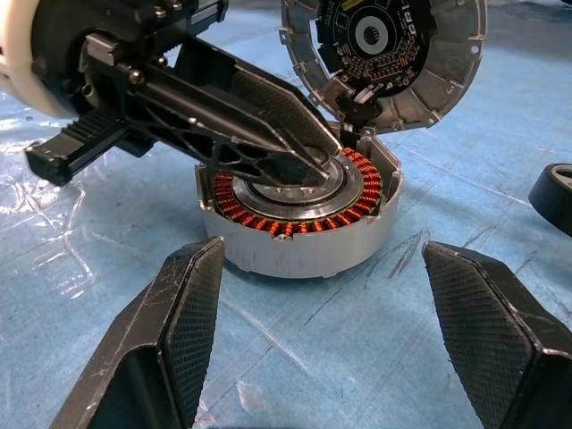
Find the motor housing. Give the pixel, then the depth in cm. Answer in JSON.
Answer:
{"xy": [299, 220], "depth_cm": 14.4}

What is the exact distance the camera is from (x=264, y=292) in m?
0.15

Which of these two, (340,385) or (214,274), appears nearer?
(214,274)

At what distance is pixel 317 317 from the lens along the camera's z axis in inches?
5.53

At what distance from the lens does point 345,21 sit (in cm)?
15.6

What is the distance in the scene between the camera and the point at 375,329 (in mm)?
135

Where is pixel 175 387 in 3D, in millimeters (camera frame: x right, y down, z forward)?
(-19, 31, 64)

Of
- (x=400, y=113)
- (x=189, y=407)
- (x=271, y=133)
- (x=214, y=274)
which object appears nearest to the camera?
(x=189, y=407)

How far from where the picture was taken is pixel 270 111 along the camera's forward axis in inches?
5.51

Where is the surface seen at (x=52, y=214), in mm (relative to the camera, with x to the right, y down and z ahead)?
(-130, -1, 201)

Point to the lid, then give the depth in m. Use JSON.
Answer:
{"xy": [384, 53], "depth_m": 0.154}

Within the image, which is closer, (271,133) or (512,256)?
(271,133)

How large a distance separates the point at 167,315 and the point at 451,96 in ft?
0.46

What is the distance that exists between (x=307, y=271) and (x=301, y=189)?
0.04m

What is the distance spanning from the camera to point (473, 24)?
0.12m

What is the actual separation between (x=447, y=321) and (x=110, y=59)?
125mm

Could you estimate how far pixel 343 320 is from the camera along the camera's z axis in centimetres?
13.9

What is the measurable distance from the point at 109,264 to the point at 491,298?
0.520 ft

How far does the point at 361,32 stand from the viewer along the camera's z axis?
155 mm
